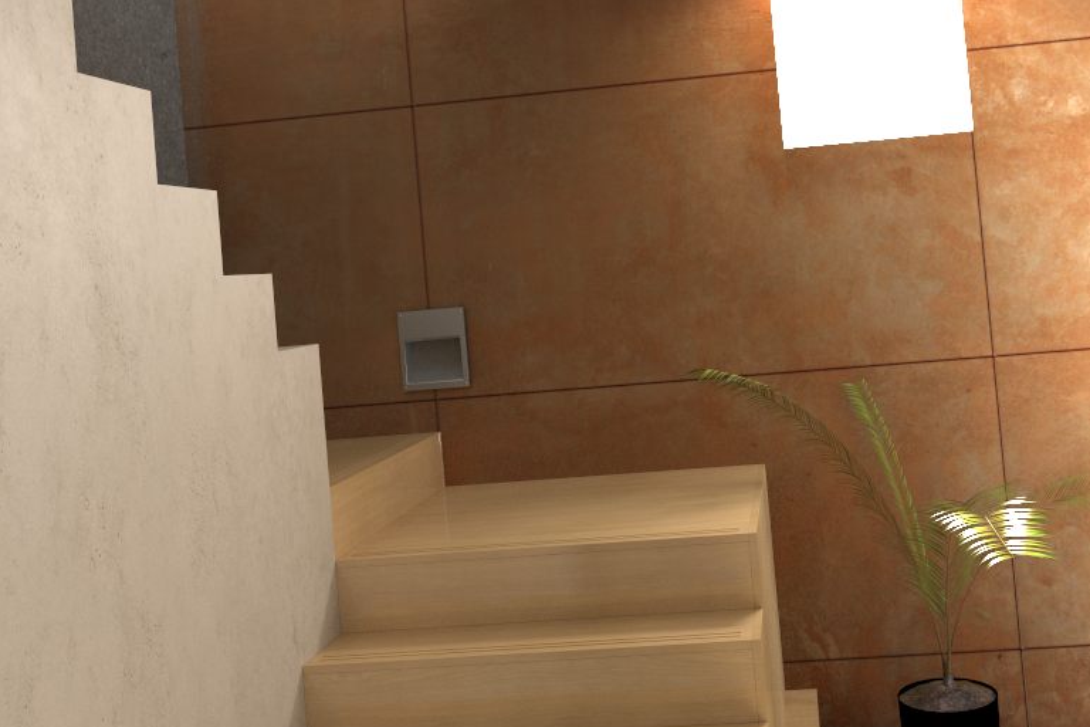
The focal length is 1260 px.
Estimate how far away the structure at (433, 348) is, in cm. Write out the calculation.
Edges: (434, 308), (434, 389)
Real size ≈ 26.8 cm
Size in pixels = 389 - 308 = 81 px
Distance from the camera = focal length · real size / size in pixels = 1260 · 26.8 / 81 = 416.9 cm
